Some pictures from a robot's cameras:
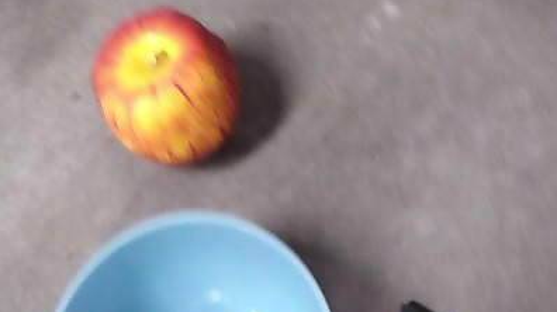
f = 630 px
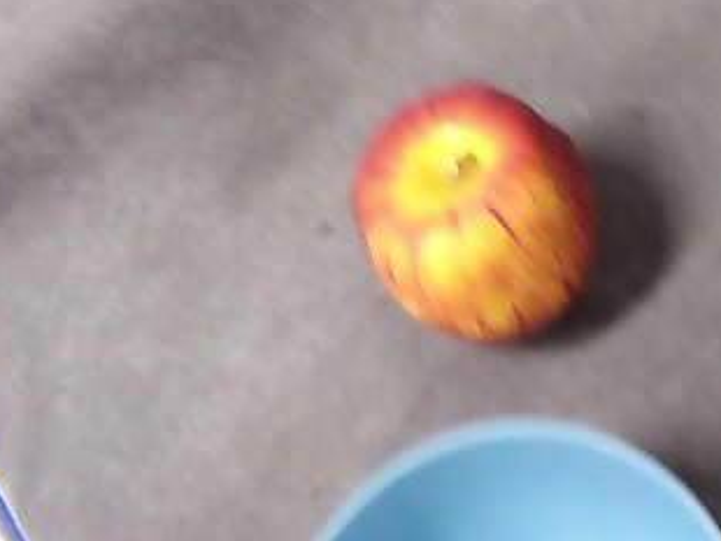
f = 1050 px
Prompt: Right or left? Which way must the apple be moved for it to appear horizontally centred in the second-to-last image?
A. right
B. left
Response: A.

